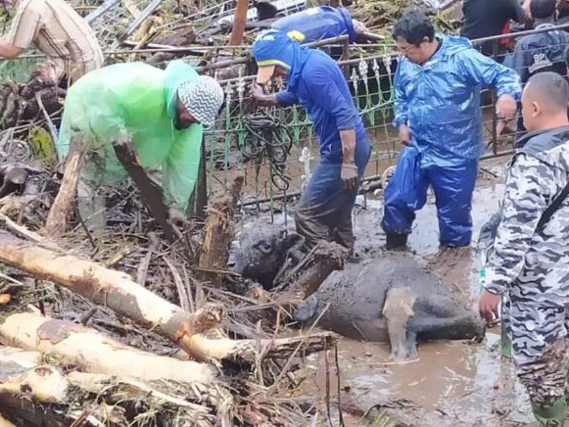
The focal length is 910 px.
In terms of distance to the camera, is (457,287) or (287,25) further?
(287,25)

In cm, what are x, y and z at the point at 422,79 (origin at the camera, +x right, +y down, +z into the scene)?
(96, -93, 630)

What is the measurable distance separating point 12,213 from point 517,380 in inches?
113

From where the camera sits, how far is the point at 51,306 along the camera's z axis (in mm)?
4232

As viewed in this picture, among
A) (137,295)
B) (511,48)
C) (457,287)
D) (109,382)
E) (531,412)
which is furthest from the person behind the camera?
(511,48)

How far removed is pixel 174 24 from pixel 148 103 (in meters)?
5.33

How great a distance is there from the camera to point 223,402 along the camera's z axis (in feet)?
9.57

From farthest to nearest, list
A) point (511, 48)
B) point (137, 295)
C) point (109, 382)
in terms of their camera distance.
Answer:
point (511, 48) → point (137, 295) → point (109, 382)

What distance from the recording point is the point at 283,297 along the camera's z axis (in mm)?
5118

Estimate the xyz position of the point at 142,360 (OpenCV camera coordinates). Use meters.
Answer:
(-0.52, 0.54, 3.36)

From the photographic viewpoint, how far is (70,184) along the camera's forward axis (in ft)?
16.4

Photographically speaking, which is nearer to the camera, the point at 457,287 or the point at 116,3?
the point at 457,287

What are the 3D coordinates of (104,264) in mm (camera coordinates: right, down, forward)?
(-822, 235, 4173)

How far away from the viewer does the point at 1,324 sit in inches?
157

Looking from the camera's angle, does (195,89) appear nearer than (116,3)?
Yes

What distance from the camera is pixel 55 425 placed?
10.7ft

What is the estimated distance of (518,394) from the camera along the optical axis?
4.68 metres

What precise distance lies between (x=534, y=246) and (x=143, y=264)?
1870 mm

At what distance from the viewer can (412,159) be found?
6596 millimetres

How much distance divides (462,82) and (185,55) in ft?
10.6

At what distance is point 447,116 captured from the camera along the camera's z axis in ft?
20.8

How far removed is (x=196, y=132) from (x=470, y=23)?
172 inches

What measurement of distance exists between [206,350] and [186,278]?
1.37 meters
